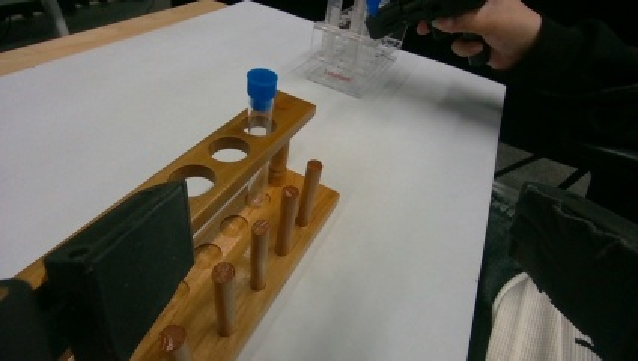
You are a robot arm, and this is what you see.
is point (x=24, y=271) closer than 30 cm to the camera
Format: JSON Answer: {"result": true}
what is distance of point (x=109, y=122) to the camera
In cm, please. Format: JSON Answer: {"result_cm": 31.5}
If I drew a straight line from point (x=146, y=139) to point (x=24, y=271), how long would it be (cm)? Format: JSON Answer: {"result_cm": 22.0}
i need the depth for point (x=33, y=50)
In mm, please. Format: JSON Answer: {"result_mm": 426}
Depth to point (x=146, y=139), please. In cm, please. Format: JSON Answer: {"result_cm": 30.5}
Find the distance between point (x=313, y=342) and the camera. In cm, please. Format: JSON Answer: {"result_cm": 19.6}
